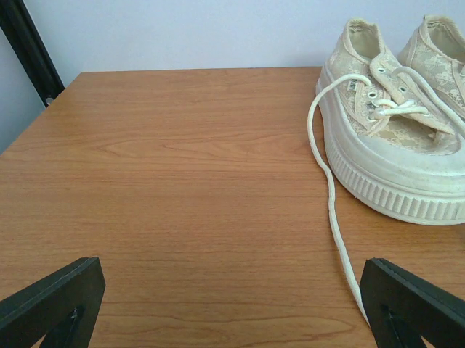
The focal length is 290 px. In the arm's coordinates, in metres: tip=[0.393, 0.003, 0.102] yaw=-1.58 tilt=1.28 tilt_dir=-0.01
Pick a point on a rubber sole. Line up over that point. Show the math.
Rubber sole: at (401, 204)
Going straight down, the gripper lands: below the picture
Offset right in the picture: about 0.121 m
Offset up in the picture: about 0.089 m
Picture right, in the arm's axes = (cos(yaw), sin(yaw)) = (cos(-1.58), sin(-1.58)) = (-0.009, -1.000)
Picture up, in the arm's axes = (-sin(yaw), cos(yaw)) = (1.000, -0.009)
Move = offset right * picture right + offset up * picture up = 0.121 * (-0.009, -1.000) + 0.089 * (1.000, -0.009) = (0.088, -0.122) m
New position = tip + move = (0.393, 0.003) + (0.088, -0.122) = (0.481, -0.119) m
Length of the move = sqrt(0.088^2 + (-0.122)^2) = 0.150 m
Already lined up (within 0.02 m)? 0.150 >= 0.02, so no
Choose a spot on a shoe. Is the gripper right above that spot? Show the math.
Shoe: at (433, 52)
Going straight down, the gripper lands: below the picture
Offset right in the picture: about 0.213 m
Offset up in the picture: about 0.259 m
Picture right, in the arm's axes = (cos(yaw), sin(yaw)) = (cos(-1.58), sin(-1.58)) = (-0.009, -1.000)
Picture up, in the arm's axes = (-sin(yaw), cos(yaw)) = (1.000, -0.009)
Move = offset right * picture right + offset up * picture up = 0.213 * (-0.009, -1.000) + 0.259 * (1.000, -0.009) = (0.257, -0.215) m
New position = tip + move = (0.393, 0.003) + (0.257, -0.215) = (0.650, -0.212) m
Length of the move = sqrt(0.257^2 + (-0.215)^2) = 0.335 m
Lined up (within 0.02 m)? 0.335 >= 0.02, so no
